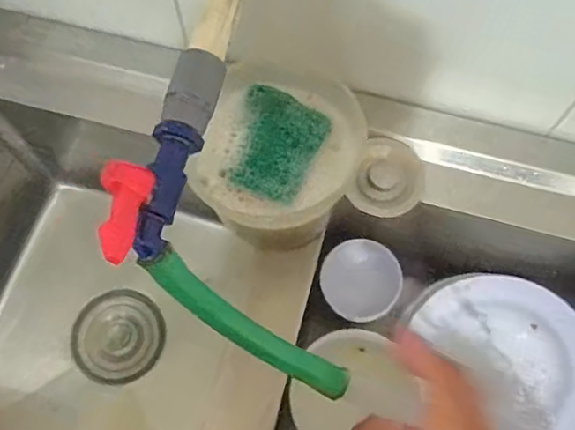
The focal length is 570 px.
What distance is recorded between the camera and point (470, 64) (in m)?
0.57

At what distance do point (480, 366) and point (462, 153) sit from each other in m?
0.30

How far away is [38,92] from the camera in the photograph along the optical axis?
66.6 cm

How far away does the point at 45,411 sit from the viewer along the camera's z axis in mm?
715

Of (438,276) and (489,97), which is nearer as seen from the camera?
(489,97)

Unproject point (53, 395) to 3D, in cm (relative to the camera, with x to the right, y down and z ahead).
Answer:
(-29.7, 22.9, 72.5)

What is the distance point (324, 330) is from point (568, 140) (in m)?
0.34

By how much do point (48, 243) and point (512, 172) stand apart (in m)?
0.59

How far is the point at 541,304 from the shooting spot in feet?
2.30

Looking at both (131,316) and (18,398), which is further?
(131,316)

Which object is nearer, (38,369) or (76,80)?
(76,80)

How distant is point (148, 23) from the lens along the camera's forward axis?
669mm

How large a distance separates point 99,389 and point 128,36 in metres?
0.45

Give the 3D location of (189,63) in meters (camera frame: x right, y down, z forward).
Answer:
(-0.060, -0.093, 0.350)

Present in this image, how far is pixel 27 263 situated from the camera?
0.77 metres

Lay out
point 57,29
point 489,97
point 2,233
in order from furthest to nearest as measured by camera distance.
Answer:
point 2,233 → point 57,29 → point 489,97

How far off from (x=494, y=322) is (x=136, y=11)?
0.58 meters

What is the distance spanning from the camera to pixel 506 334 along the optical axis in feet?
2.36

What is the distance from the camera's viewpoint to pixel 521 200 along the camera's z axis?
59.9 centimetres

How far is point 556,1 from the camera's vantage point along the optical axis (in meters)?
0.53

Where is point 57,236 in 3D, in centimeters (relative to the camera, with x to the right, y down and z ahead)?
(-31.0, 2.9, 77.2)

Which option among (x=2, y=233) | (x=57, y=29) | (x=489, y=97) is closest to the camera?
(x=489, y=97)

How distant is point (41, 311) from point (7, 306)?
4.2 cm
